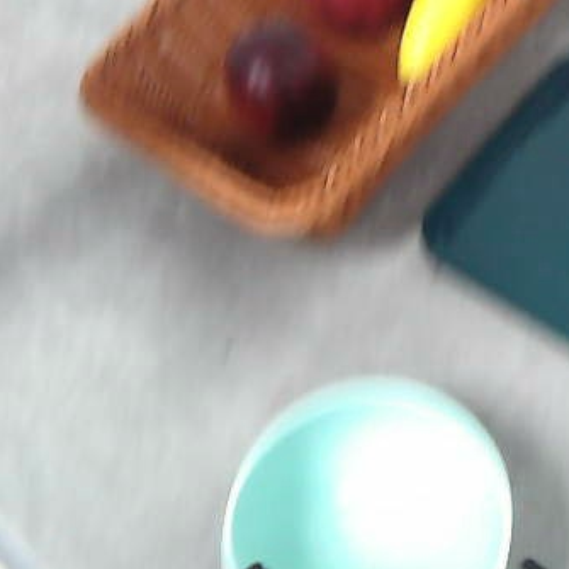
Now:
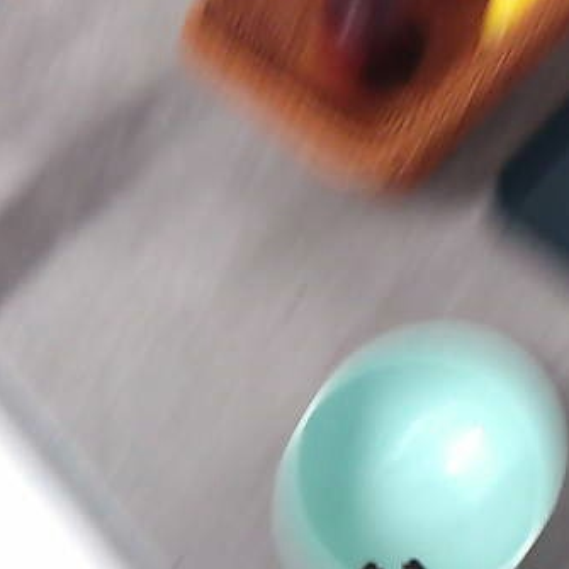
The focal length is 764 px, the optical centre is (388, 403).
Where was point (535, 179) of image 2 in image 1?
[460, 217]
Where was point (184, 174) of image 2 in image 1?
[100, 228]
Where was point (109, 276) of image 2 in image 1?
[26, 338]
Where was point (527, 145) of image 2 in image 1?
[449, 184]
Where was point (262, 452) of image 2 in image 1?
[204, 512]
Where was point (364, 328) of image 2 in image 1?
[300, 376]
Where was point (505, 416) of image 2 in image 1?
[451, 457]
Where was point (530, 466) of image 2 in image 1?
[481, 505]
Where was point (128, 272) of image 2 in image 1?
[46, 333]
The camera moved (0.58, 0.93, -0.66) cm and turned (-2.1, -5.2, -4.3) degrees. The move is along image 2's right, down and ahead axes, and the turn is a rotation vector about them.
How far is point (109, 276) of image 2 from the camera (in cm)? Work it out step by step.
In image 1: (26, 338)
Lens distortion: small
With the camera's turn undone = (26, 338) rotated by (2.1, 5.2, 4.3) degrees = (113, 289)
Parallax in y = 289 − 276 = 13 px
Pixels from centre = 289 − 403 = -114 px
Depth = (focal length × move down − pixels from centre × move ahead) / parallax = (764 × 0.93 − (-114) × (-0.66)) / 13 = (710.52 − 75.24) / 13 = 635.28 / 13 = 48.9 cm
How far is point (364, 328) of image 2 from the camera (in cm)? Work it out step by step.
In image 1: (300, 376)
Lens distortion: small
With the camera's turn undone = (300, 376) rotated by (2.1, 5.2, 4.3) degrees = (373, 344)
Parallax in y = 344 − 328 = 16 px
Pixels from centre = 344 − 403 = -59 px
Depth = (focal length × move down − pixels from centre × move ahead) / parallax = (764 × 0.93 − (-59) × (-0.66)) / 16 = (710.52 − 38.94) / 16 = 671.58 / 16 = 42.0 cm
